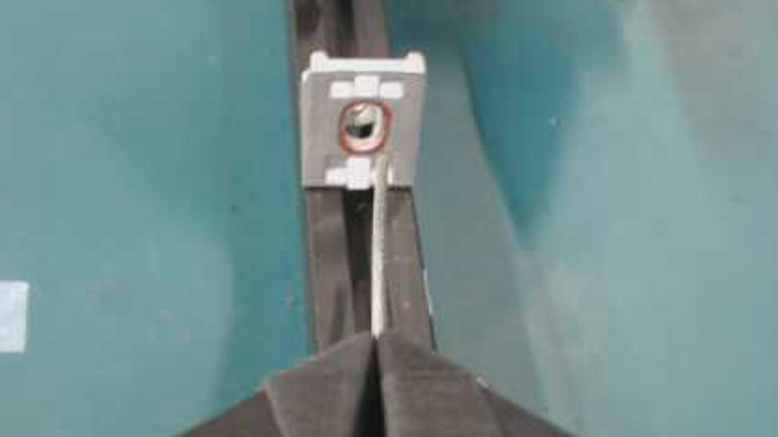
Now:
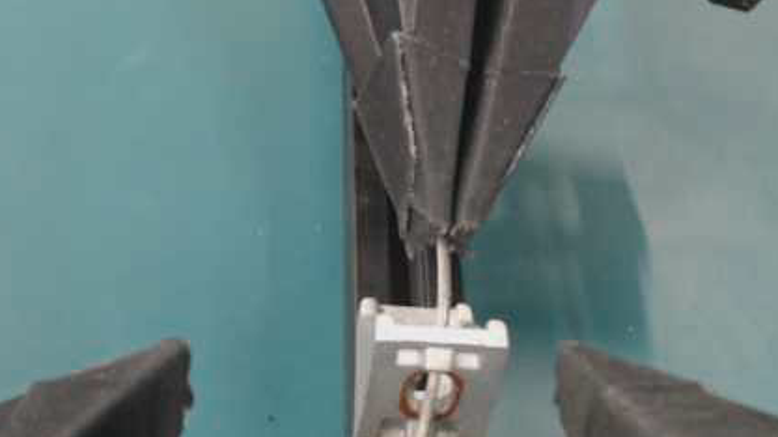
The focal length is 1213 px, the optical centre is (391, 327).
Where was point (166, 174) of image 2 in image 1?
[124, 17]
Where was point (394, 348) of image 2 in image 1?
[329, 79]
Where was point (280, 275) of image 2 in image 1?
[234, 94]
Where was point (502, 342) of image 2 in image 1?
[420, 69]
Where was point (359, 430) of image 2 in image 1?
[306, 173]
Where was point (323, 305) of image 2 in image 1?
[274, 116]
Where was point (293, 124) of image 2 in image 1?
out of view
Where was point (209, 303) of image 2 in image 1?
[171, 119]
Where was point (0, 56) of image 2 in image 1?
out of view
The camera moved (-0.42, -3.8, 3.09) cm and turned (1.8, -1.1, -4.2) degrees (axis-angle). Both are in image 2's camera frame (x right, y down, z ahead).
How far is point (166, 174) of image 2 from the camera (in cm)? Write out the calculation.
In image 1: (124, 17)
Lens distortion: small
Corrected for the turn = (124, 17) rotated by (-1.8, 1.1, 4.2) degrees = (172, 41)
Shift in y = 41 − 174 = -133 px
Pixels from centre = 41 − 327 = -286 px
Depth = (focal length × move down − pixels from centre × move ahead) ÷ shift = (1213 × (-3.8) − (-286) × 3.09) ÷ (-133) = (-4609.4 − (-883.74)) ÷ (-133) = -3725.66 ÷ (-133) = 28.0 cm
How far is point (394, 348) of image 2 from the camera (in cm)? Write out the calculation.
In image 1: (329, 79)
Lens distortion: small
Corrected for the turn = (329, 79) rotated by (-1.8, 1.1, 4.2) degrees = (369, 116)
Shift in y = 116 − 348 = -232 px
Pixels from centre = 116 − 327 = -211 px
Depth = (focal length × move down − pixels from centre × move ahead) ÷ shift = (1213 × (-3.8) − (-211) × 3.09) ÷ (-232) = (-4609.4 − (-651.99)) ÷ (-232) = -3957.41 ÷ (-232) = 17.1 cm
